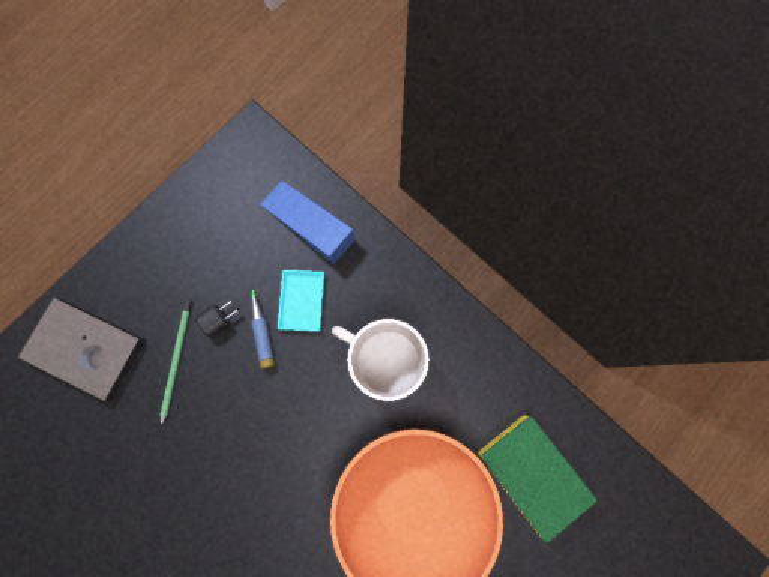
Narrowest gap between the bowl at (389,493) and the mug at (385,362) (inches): 1.3 in
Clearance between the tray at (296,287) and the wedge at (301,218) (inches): 0.6 in
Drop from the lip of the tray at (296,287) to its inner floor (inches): 0.3 in
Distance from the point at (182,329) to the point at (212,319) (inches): 1.8 in
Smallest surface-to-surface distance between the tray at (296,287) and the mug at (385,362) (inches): 1.2 in
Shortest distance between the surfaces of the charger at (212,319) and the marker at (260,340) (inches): 0.6 in
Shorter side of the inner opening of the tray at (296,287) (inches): 1.8 in
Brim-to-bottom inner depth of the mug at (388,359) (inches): 3.1 in
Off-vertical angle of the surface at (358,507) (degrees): 50 degrees
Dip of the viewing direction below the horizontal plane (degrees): 79 degrees
